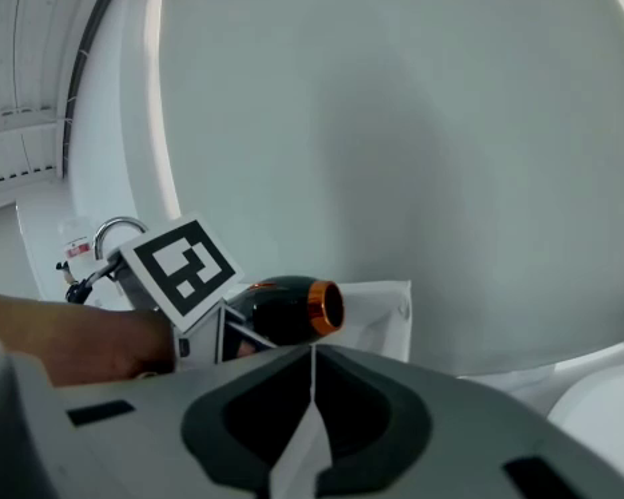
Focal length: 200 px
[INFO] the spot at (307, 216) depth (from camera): 18 inches
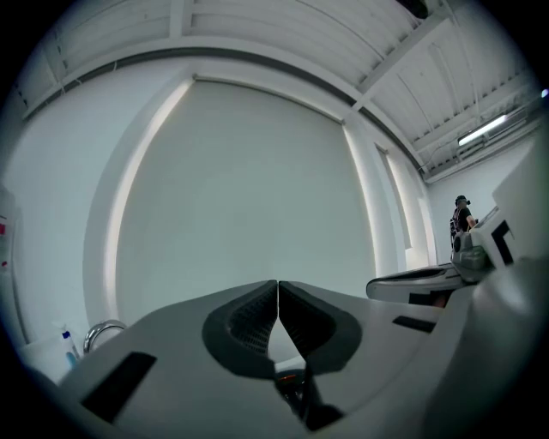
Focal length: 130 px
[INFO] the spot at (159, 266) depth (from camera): 14 inches
